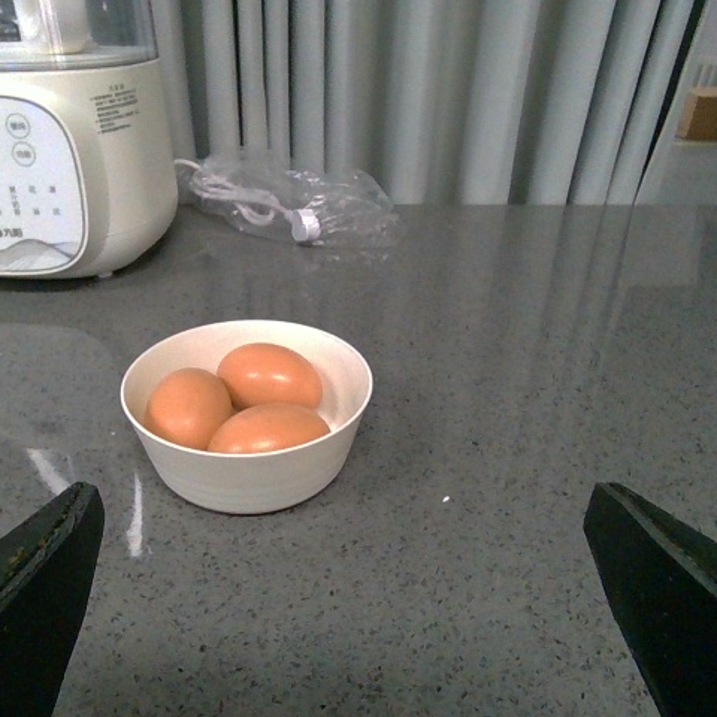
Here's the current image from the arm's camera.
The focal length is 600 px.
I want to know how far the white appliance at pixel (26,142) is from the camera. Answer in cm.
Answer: roughly 41.3 cm
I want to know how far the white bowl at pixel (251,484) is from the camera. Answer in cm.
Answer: roughly 24.8 cm
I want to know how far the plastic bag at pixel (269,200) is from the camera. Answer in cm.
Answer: roughly 63.3 cm
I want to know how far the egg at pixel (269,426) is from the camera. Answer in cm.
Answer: roughly 25.5 cm
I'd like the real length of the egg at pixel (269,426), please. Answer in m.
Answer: roughly 0.049 m
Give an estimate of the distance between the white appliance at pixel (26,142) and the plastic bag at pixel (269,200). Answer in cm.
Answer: roughly 27.5 cm
